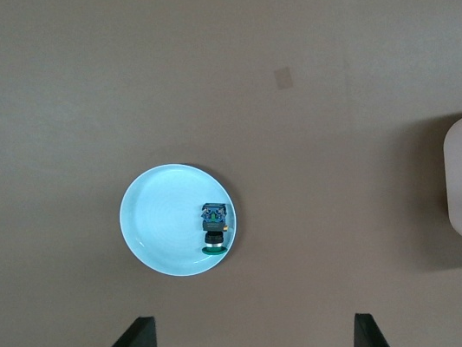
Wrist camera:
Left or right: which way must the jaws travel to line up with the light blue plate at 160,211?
Left
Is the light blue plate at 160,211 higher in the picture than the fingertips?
Yes
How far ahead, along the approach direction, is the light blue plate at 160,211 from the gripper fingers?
About 38.2 centimetres
